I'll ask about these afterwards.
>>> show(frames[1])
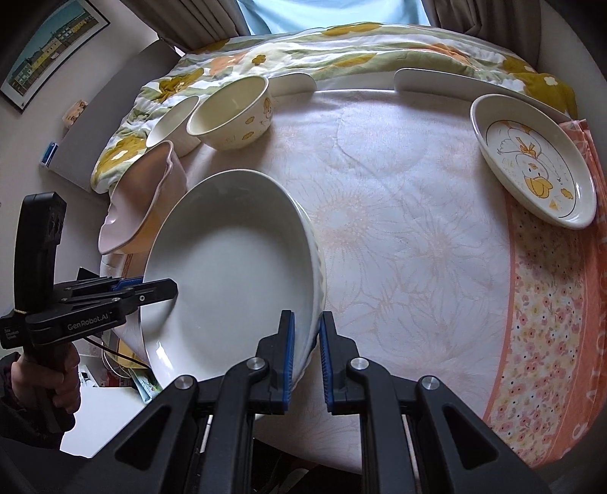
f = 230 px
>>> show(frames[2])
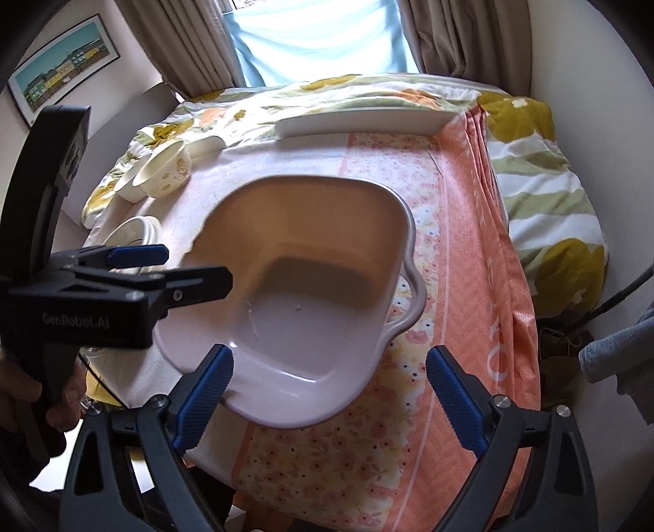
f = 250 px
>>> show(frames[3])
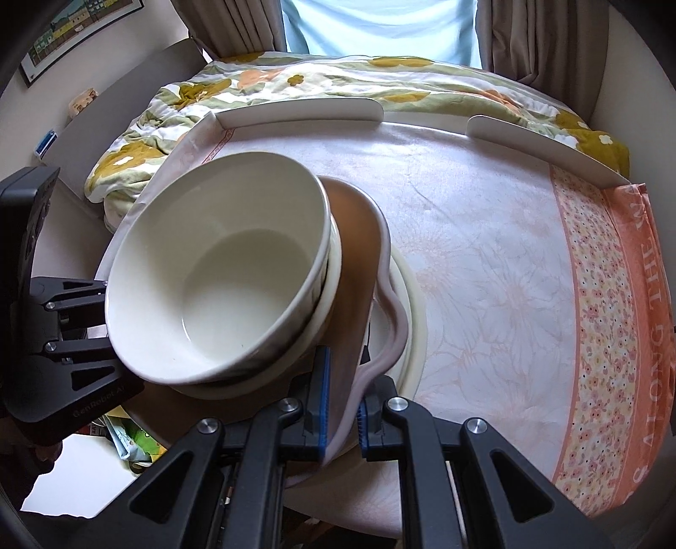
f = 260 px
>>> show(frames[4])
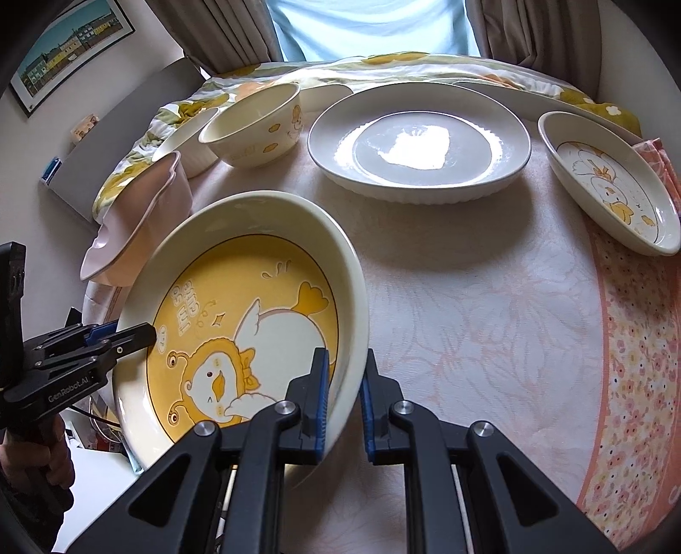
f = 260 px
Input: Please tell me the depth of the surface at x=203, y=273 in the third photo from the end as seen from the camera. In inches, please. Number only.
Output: 4.4
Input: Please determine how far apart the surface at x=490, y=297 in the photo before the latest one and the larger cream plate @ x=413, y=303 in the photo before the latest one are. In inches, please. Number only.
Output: 3.0
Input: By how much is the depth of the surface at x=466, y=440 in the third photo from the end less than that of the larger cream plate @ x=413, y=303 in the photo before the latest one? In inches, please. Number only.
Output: 3.2
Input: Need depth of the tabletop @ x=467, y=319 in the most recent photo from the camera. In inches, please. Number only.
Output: 4.9
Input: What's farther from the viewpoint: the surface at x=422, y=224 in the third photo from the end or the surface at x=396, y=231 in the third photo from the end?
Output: surface at x=422, y=224 in the third photo from the end
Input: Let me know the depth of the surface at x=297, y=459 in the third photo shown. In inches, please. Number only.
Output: 2.5
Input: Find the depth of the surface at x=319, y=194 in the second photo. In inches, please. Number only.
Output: 6.6
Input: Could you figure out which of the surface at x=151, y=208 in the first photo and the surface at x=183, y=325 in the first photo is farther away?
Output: surface at x=151, y=208 in the first photo
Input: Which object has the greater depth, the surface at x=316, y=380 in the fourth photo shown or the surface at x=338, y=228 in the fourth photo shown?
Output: surface at x=338, y=228 in the fourth photo shown
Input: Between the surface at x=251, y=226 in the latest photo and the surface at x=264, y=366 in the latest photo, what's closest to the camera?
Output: surface at x=264, y=366 in the latest photo
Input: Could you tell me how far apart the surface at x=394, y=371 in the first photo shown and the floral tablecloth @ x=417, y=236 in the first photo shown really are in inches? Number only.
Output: 4.0
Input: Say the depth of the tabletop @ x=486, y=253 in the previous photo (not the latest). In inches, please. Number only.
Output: 7.3
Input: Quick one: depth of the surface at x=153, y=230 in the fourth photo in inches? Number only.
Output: 6.5
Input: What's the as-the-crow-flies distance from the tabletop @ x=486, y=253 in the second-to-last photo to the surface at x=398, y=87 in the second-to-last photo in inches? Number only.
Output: 31.0
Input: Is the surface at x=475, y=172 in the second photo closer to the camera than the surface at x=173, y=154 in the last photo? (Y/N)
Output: Y
